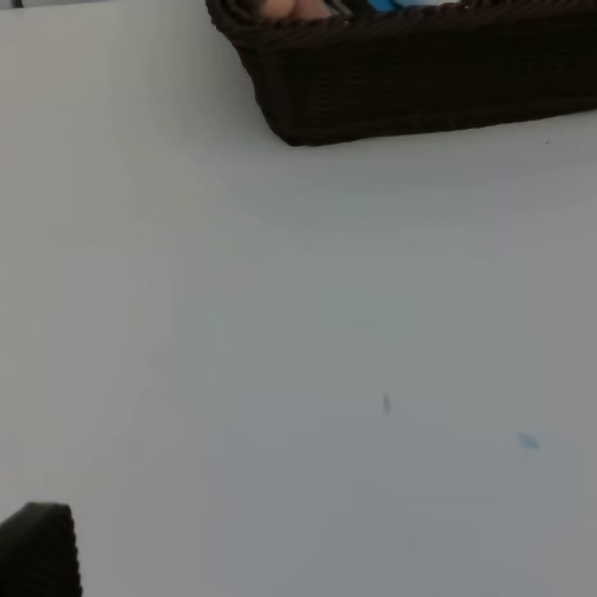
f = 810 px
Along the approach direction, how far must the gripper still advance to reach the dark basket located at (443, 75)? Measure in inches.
about 13.6 inches
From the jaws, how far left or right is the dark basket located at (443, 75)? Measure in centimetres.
right: 5.9 centimetres
